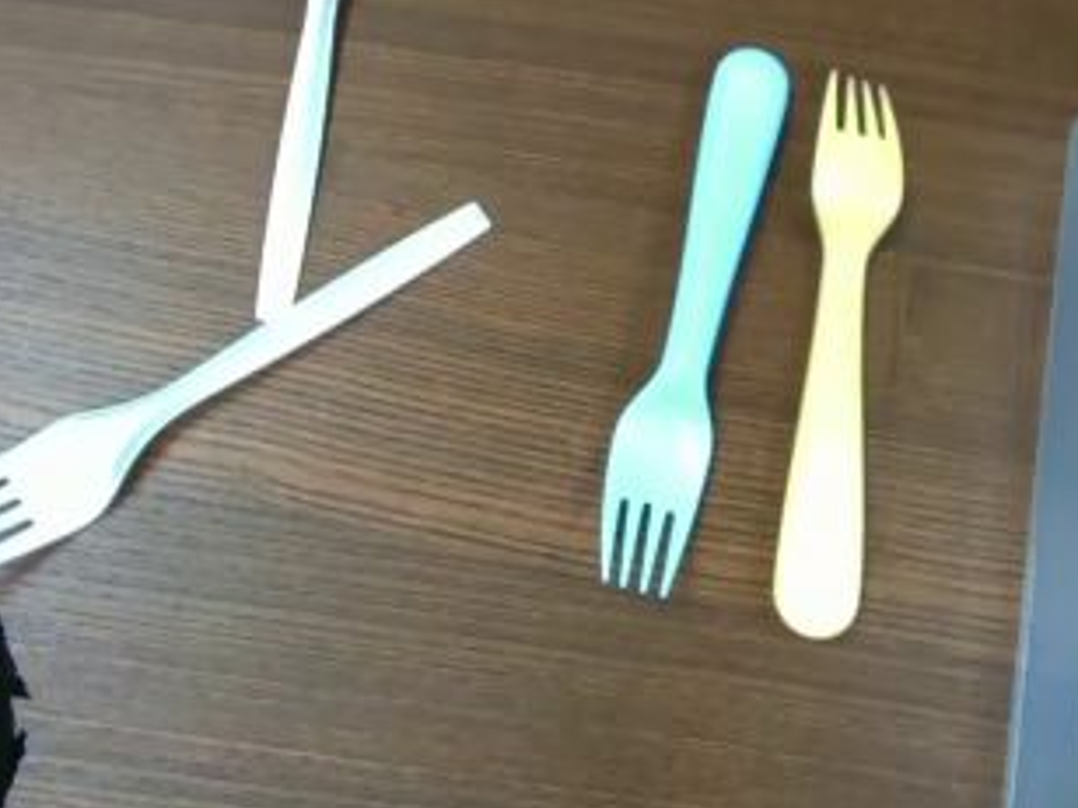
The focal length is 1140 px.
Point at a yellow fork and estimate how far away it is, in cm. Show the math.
Location: (859, 141)
Edges: (813, 638), (867, 84)
Apparent size = √((867 − 813)² + (638 − 84)²) = 557 px
True size ≈ 15.7 cm
Distance from the camera = focal length × true size ÷ apparent size = 1140 × 15.7 ÷ 557 = 32.1 cm
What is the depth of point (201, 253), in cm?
30.6
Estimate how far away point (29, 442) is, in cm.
28.3
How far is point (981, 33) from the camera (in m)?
0.348
